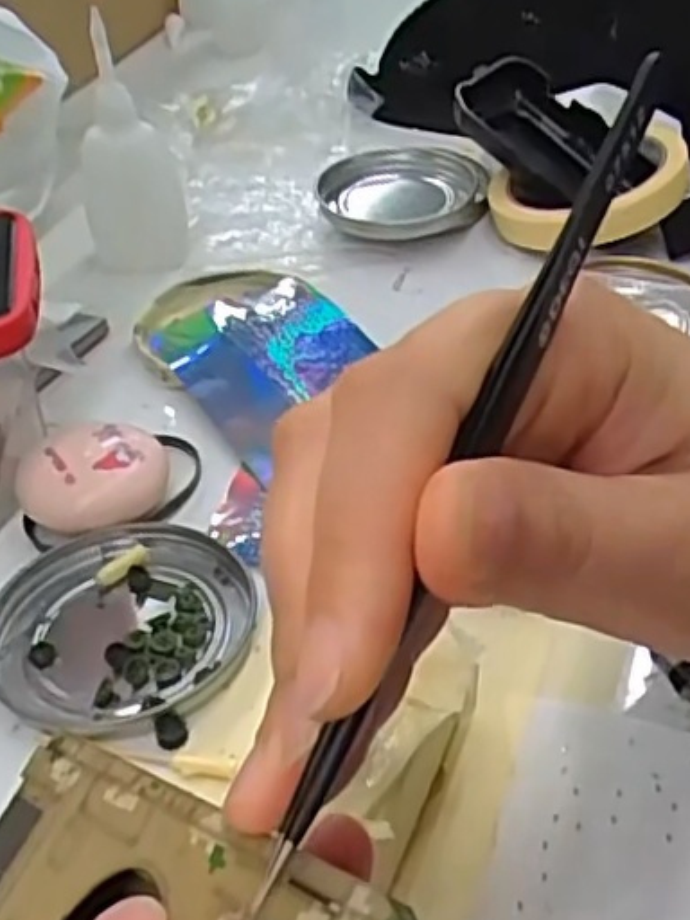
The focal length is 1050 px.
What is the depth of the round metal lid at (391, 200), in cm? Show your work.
Endpoints: (315, 198), (489, 186)
Physical size ≈ 8.9 cm
Apparent size = √((489 − 315)² + (198 − 186)²) = 174 px
Distance = focal length × physical size / apparent size = 1050 × 8.9 / 174 = 53.7 cm
